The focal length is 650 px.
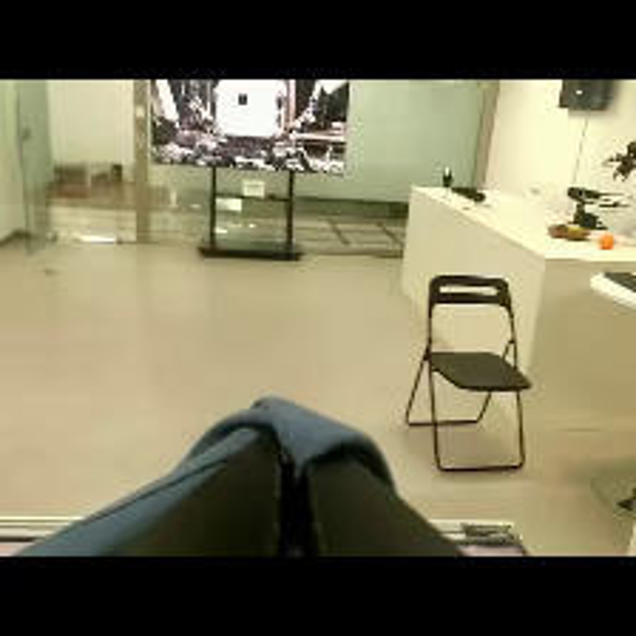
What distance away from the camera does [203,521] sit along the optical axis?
12.9cm

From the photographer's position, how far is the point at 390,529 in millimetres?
127

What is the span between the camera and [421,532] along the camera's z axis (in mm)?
126

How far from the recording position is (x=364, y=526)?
12.9 centimetres

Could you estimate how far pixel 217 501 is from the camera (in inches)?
5.41
